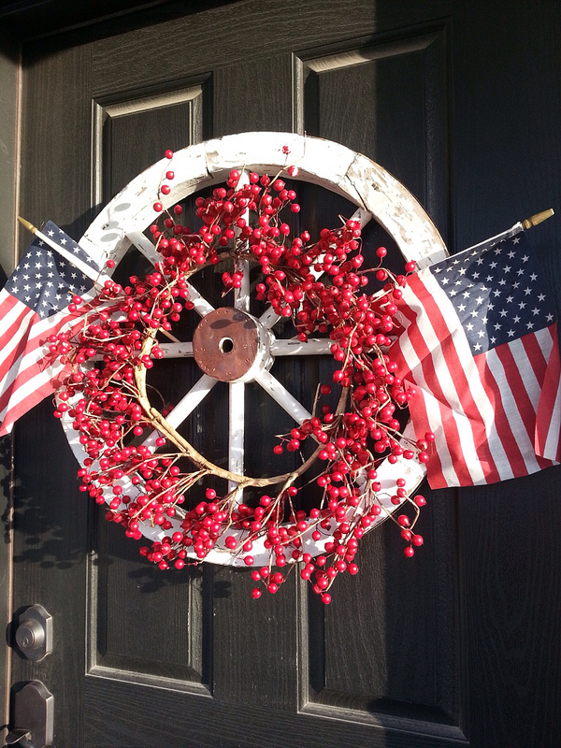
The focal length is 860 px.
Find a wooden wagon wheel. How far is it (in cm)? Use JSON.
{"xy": [237, 320], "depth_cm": 105.2}
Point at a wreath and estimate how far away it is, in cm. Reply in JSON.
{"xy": [322, 437], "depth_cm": 98.4}
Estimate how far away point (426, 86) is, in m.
1.085
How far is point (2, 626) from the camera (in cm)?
124.1
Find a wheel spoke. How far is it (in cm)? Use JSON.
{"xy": [236, 431], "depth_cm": 109.5}
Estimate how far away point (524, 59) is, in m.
1.043
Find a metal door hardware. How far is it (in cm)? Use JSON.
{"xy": [35, 632], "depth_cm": 120.6}
